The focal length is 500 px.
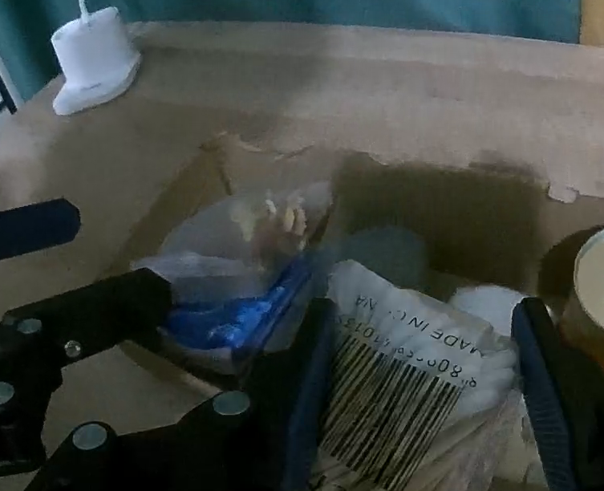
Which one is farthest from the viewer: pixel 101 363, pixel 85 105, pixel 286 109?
pixel 85 105

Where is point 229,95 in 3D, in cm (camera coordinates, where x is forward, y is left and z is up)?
(43.2, 7.0, 13.3)

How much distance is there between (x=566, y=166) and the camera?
276mm

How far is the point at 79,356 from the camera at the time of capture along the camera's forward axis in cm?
12.4

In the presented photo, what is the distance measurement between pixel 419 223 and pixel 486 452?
5.98 inches

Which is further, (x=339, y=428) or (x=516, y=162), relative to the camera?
(x=516, y=162)

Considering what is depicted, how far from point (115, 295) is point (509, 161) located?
0.826 feet

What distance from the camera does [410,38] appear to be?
0.431 meters

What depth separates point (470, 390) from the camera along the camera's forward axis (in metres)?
0.095

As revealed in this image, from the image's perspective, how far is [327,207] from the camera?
24.9 centimetres

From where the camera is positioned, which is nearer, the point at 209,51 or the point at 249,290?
the point at 249,290

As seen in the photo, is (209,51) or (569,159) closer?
(569,159)

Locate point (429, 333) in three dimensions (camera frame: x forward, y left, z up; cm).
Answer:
(10.7, -2.8, -2.0)

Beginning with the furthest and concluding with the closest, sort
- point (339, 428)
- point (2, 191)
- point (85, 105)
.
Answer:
point (85, 105) > point (2, 191) > point (339, 428)

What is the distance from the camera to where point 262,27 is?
519 mm

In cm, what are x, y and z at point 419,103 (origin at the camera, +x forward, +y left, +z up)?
(35.6, -8.7, 10.7)

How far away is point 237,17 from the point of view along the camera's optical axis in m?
0.538

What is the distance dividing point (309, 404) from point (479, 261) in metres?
0.160

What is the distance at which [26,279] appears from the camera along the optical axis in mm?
337

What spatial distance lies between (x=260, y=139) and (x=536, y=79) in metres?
0.225

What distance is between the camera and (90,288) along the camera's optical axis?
0.134 m

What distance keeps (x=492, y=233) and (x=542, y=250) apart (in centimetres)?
2.4

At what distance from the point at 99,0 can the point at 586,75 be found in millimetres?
627
